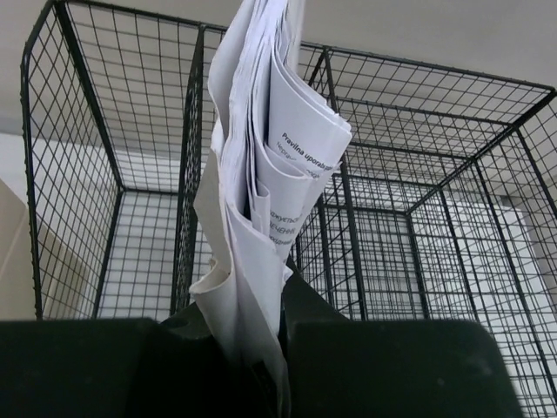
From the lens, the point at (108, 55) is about 33cm away.
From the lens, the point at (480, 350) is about 3cm away.
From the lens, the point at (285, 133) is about 9cm away.
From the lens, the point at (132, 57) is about 33cm away.
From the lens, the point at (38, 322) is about 3cm away.
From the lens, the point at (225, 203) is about 7cm away.
